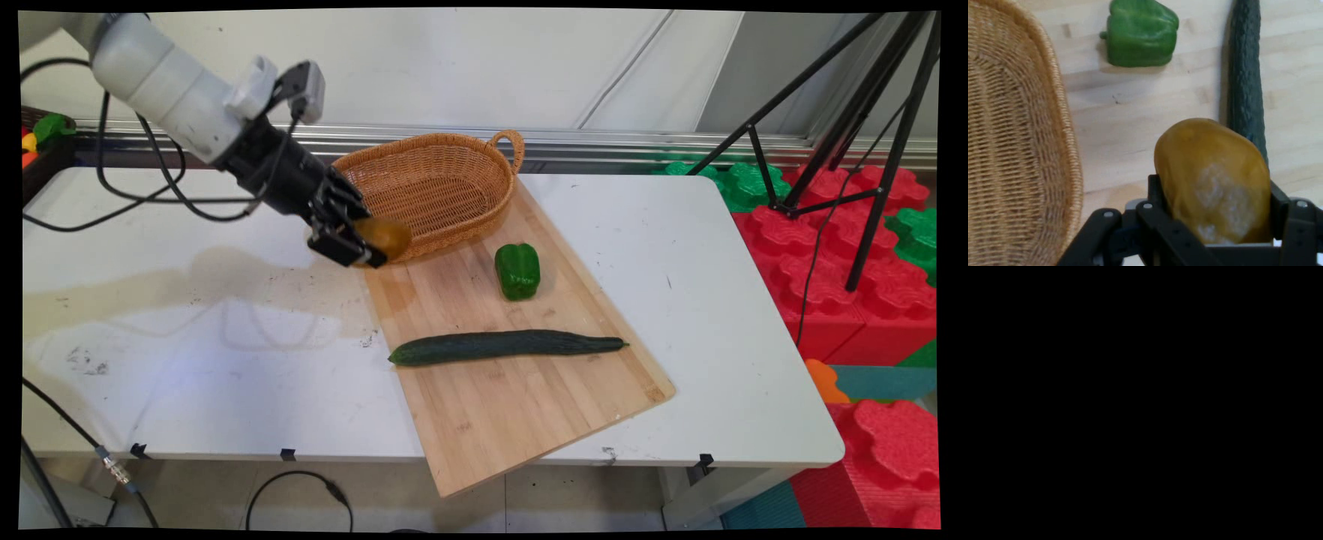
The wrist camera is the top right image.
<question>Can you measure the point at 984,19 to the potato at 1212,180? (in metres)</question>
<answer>0.340</answer>
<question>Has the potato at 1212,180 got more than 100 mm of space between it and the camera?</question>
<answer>Yes</answer>
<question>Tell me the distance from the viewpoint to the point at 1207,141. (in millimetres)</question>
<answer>159</answer>
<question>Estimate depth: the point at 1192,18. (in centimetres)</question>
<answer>43.9</answer>
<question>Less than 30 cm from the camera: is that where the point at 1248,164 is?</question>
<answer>Yes</answer>
